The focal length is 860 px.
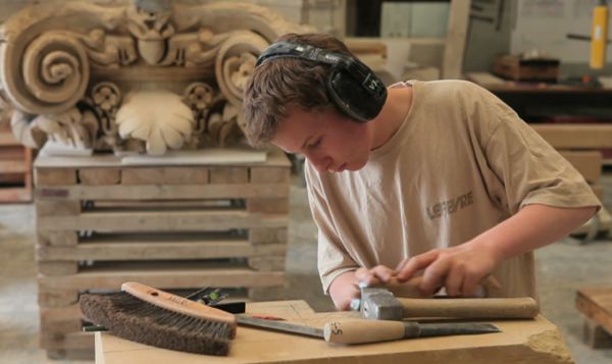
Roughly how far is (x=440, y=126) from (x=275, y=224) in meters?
1.86

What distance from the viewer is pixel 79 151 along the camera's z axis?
141 inches

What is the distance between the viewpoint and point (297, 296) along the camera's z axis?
14.0 feet

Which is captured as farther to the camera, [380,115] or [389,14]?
[389,14]

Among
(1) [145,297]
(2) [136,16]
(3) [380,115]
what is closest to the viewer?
(1) [145,297]

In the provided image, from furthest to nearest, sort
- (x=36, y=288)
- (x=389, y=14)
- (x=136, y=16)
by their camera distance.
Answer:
(x=389, y=14) → (x=36, y=288) → (x=136, y=16)

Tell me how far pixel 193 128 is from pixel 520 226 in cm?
213

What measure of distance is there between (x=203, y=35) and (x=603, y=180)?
443 cm

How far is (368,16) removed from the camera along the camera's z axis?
7418 mm

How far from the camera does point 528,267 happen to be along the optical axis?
1.98m

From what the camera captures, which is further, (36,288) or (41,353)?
(36,288)

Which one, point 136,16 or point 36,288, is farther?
point 36,288

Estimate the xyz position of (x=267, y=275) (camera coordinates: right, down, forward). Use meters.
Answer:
(-0.16, 0.40, 3.68)

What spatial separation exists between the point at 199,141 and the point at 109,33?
1.90 feet

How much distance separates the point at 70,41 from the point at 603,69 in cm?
549

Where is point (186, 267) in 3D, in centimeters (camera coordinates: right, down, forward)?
(-52, 37, 370)

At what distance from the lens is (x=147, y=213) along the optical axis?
3605 mm

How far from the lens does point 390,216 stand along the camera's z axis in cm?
193

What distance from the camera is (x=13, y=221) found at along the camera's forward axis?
5.72 meters

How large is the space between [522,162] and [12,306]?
10.4 ft

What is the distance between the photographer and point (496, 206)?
1.91 m

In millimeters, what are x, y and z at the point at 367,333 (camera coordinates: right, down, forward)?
(103, 253, 1430)

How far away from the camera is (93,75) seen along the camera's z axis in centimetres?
360
